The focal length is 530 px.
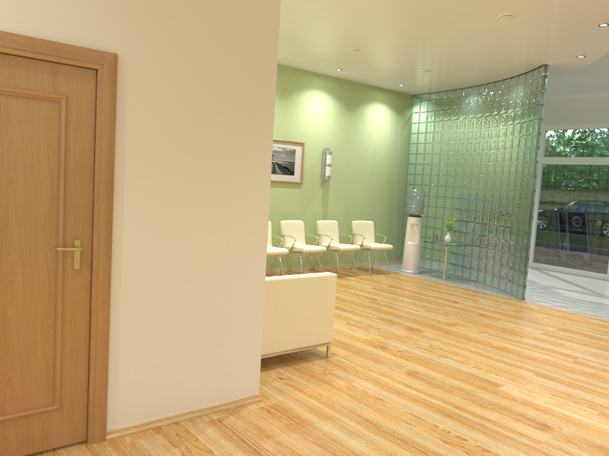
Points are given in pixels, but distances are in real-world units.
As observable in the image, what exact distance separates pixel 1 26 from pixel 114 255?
1226mm

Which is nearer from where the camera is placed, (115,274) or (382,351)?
(115,274)

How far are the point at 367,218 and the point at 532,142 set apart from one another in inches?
131

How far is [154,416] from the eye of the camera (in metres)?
3.14

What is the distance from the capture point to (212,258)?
10.7 ft

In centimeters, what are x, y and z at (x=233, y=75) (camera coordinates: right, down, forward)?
(-44, -94, 323)

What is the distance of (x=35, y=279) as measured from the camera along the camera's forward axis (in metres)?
2.66

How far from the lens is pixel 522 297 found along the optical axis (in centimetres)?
764

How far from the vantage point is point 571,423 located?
140 inches

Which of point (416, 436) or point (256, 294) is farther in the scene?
point (256, 294)

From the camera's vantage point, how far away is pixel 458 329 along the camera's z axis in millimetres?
5819

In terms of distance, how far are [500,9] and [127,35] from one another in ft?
13.0

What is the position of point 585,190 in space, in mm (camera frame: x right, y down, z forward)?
(5544, -733, 10405)

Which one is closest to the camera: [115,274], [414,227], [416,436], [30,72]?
[30,72]

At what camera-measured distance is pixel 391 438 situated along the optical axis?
3184 mm

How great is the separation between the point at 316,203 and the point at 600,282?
547 centimetres

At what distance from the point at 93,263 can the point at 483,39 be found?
540 centimetres

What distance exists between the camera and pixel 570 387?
4233 mm

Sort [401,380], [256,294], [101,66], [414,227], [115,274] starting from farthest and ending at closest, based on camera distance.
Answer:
1. [414,227]
2. [401,380]
3. [256,294]
4. [115,274]
5. [101,66]

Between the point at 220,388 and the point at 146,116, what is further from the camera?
the point at 220,388

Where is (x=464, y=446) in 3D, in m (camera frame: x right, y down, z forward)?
(0.95, 1.30, 3.14)

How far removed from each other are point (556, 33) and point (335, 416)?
4.98 meters

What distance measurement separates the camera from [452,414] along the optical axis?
358 centimetres
